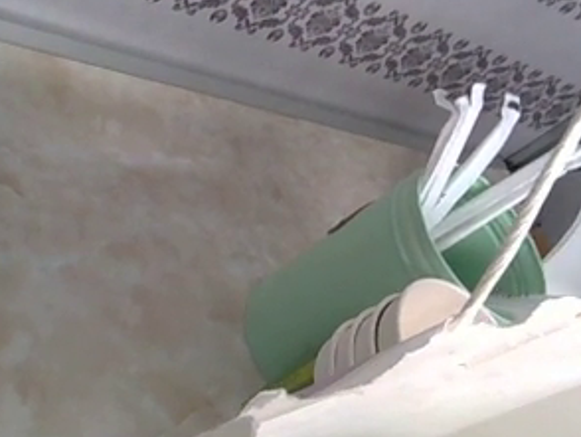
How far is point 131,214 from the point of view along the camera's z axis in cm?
50.2

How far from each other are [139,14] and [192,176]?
0.13 metres

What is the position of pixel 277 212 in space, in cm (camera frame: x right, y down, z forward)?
(-1.1, -0.5, 60.1)

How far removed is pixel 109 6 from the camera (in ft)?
1.85

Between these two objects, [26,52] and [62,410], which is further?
[26,52]

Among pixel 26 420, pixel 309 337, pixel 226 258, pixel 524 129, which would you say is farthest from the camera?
pixel 524 129

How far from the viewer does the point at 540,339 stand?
0.25m

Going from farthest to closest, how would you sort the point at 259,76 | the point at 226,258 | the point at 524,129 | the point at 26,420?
the point at 524,129
the point at 259,76
the point at 226,258
the point at 26,420

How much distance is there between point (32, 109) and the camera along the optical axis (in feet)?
1.61

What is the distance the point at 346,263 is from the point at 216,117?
204mm

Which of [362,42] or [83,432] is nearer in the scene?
[83,432]

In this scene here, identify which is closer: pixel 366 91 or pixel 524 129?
pixel 366 91

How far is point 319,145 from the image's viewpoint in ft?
2.24

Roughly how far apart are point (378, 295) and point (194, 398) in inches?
4.98

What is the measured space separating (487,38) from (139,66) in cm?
32.9

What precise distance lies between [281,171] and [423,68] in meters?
0.20

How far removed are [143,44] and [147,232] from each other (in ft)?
0.59

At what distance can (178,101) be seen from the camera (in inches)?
23.26

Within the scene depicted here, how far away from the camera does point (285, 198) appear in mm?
615

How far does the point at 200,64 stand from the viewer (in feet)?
2.11

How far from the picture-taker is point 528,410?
321mm

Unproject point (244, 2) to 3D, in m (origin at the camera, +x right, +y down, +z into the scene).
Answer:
(-0.037, -0.167, 0.603)

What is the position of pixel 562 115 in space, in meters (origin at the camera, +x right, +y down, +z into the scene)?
(0.297, -0.114, 0.902)
